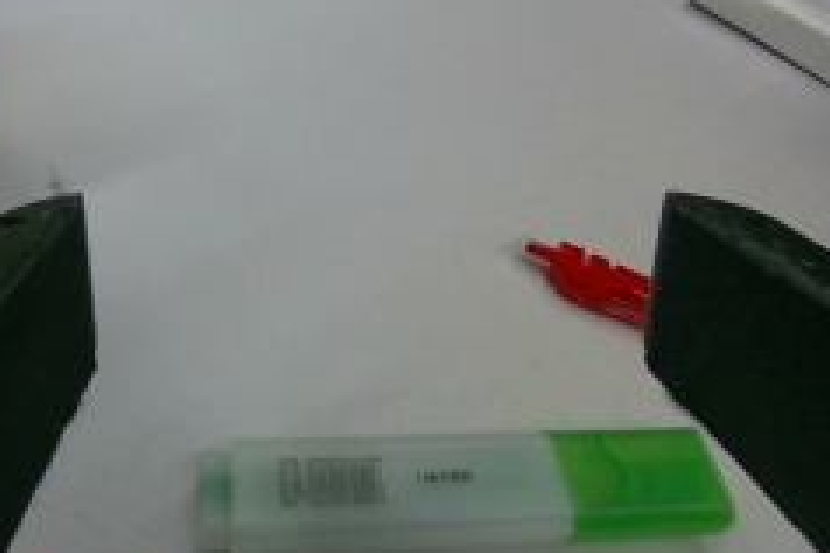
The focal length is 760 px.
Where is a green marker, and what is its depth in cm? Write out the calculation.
Location: (302, 498)
Edge pixels: (200, 504), (721, 483)
Apparent size = √((721 - 200)² + (504 - 483)²) = 521 px
Actual size ≈ 12.1 cm
Distance = focal length × actual size / apparent size = 760 × 12.1 / 521 = 17.7 cm
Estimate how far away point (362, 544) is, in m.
0.164
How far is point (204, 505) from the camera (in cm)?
16.6
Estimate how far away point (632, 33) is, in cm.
35.0
